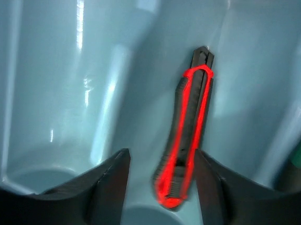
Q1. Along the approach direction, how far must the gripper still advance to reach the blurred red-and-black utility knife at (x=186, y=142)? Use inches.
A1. 1.2 in

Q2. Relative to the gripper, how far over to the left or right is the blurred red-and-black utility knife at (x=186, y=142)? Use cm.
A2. Right: 2.3 cm

